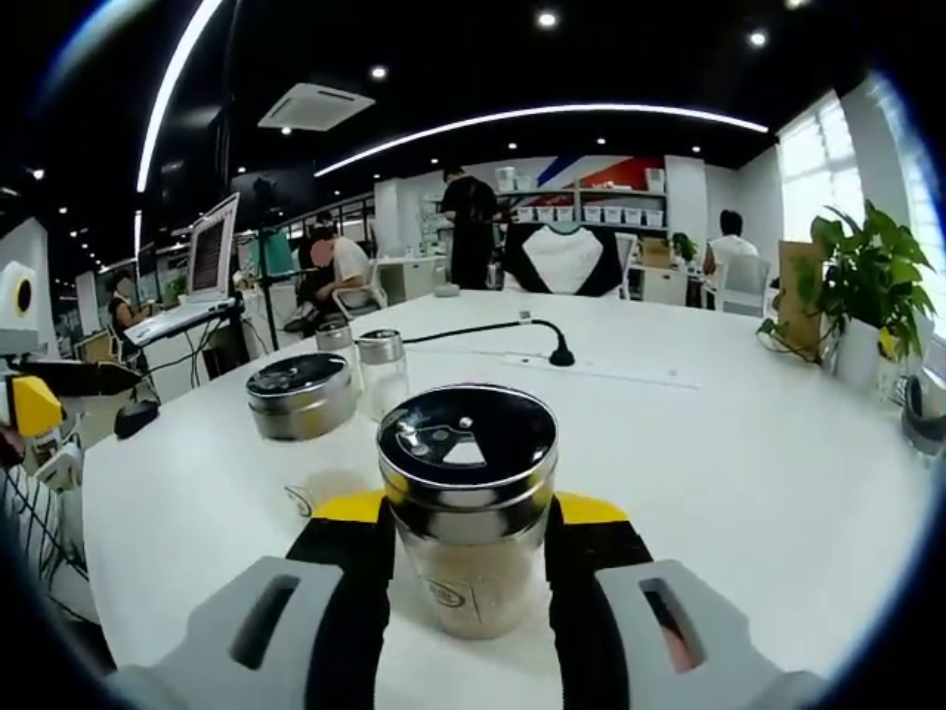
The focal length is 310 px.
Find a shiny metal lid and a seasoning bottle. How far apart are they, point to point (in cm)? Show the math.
Shiny metal lid: pixel (379, 346), depth ~ 28.3 cm
Seasoning bottle: pixel (467, 487), depth ~ 6.9 cm
Offset across the image ~ 9.3 cm
Depth offset = 28.3 - 6.9 = 21.4 cm
Distance = sqrt(offset across the image**2 + depth offset**2) = sqrt(9.3**2 + 21.4**2) = 23.3 cm
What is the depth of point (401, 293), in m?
3.429
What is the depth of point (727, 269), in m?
1.563
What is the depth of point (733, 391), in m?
0.307
